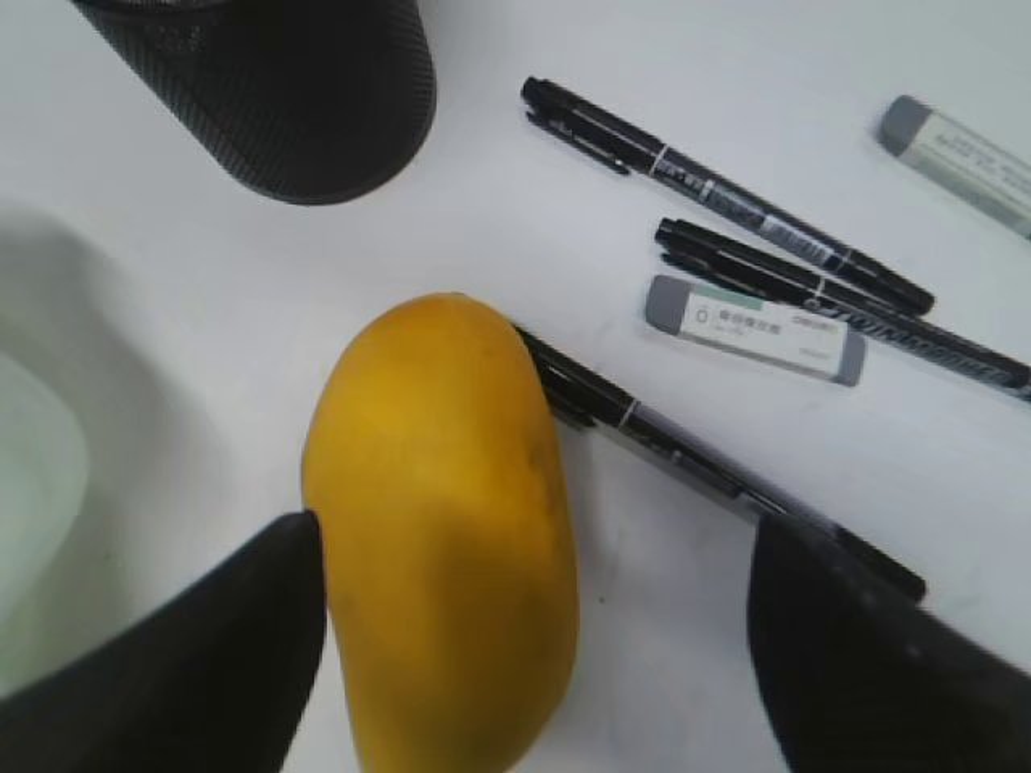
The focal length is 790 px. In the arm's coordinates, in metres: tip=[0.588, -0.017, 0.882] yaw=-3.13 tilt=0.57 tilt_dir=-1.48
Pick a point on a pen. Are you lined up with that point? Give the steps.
Pen: at (709, 467)
Where the gripper would land: (547, 557)
Offset right in the image ~ 0.045 m
Offset up in the image ~ 0.025 m
Image right, in the arm's axes = (cos(yaw), sin(yaw)) = (cos(-3.13), sin(-3.13)) = (-1.000, -0.012)
Image up, in the arm's axes = (-sin(yaw), cos(yaw)) = (0.012, -1.000)
Move = offset right * image right + offset up * image up = 0.045 * (-1.000, -0.012) + 0.025 * (0.012, -1.000) = (-0.045, -0.026) m
Target = tip + move = (0.588, -0.017) + (-0.045, -0.026) = (0.543, -0.043) m
Distance to move = sqrt((-0.045)**2 + (-0.026)**2) = 0.052 m
Lined up (within 0.02 m)? 0.052 >= 0.02, so no
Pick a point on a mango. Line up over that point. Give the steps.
Mango: at (443, 533)
Where the gripper would land: (547, 557)
Offset right in the image ~ -0.019 m
Offset up in the image ~ 0.008 m
Image right, in the arm's axes = (cos(yaw), sin(yaw)) = (cos(-3.13), sin(-3.13)) = (-1.000, -0.012)
Image up, in the arm's axes = (-sin(yaw), cos(yaw)) = (0.012, -1.000)
Move = offset right * image right + offset up * image up = -0.019 * (-1.000, -0.012) + 0.008 * (0.012, -1.000) = (0.019, -0.008) m
Target = tip + move = (0.588, -0.017) + (0.019, -0.008) = (0.607, -0.025) m
Distance to move = sqrt(0.019**2 + (-0.008)**2) = 0.021 m
Lined up before moving (within 0.02 m)? 0.021 >= 0.02, so no
